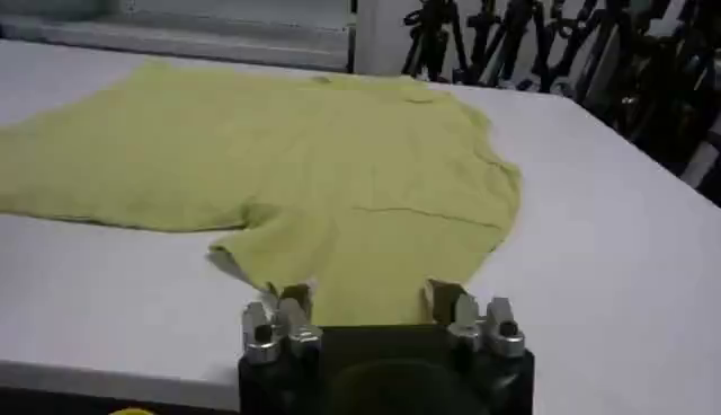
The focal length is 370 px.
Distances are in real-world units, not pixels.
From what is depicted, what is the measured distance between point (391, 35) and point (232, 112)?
1205mm

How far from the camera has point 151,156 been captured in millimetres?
313

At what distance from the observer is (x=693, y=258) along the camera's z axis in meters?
0.30

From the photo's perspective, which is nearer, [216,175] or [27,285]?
[27,285]

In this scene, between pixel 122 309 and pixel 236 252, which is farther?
pixel 236 252

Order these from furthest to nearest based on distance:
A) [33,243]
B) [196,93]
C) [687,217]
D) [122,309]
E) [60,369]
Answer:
[196,93] → [687,217] → [33,243] → [122,309] → [60,369]

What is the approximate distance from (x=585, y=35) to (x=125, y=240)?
1.45 meters

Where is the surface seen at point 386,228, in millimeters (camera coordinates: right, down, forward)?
(16, 10, 275)

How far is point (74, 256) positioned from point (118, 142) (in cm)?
14.5

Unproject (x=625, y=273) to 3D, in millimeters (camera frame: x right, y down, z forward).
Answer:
(191, 43, 271)

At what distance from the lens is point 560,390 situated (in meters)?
0.19

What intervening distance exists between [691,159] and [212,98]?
4.647 feet

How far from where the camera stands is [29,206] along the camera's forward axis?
0.25m

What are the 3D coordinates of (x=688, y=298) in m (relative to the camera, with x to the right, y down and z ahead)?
(0.225, 0.058, 0.256)

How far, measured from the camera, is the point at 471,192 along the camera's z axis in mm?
332

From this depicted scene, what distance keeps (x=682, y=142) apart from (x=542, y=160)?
3.778 feet

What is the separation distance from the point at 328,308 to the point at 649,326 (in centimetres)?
20.0

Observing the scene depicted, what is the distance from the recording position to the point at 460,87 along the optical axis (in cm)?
59.7

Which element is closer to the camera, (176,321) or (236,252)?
(176,321)

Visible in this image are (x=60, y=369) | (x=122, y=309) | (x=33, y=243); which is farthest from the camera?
(x=33, y=243)

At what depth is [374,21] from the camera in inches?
55.63

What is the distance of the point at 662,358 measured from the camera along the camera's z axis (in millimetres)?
212

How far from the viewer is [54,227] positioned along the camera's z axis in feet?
0.78
